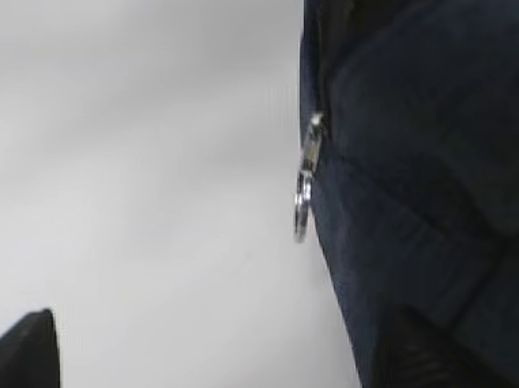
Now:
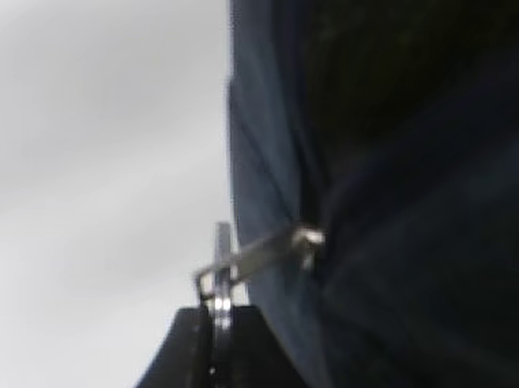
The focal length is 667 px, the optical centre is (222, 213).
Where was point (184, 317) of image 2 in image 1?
on the gripper
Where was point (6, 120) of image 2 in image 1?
[119, 46]
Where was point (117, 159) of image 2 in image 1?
[205, 79]
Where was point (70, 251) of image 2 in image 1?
[165, 145]
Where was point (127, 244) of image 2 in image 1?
[209, 142]
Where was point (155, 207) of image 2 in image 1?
[233, 116]
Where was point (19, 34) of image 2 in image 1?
out of view
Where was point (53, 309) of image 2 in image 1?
[152, 185]
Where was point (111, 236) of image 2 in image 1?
[197, 136]
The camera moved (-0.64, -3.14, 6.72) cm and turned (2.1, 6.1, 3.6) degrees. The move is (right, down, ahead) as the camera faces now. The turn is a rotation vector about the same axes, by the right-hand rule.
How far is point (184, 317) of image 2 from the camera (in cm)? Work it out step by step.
Match in image 1: it moves with the camera, so can't triangulate
Estimated depth ≈ 11.2 cm
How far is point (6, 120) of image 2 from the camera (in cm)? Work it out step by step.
Match in image 1: (119, 46)
Lens distortion: small
Corrected for the turn = (119, 46) rotated by (-2.1, -6.1, -3.6) degrees = (36, 77)
Parallax in y = 77 − 120 = -43 px
Pixels from centre = 77 − 213 = -136 px
Depth = (focal length × move down − pixels from centre × move ahead) ÷ parallax = (667 × (-3.14) − (-136) × 6.72) ÷ (-43) = (-2094.38 − (-913.92)) ÷ (-43) = -1180.46 ÷ (-43) = 27.5 cm
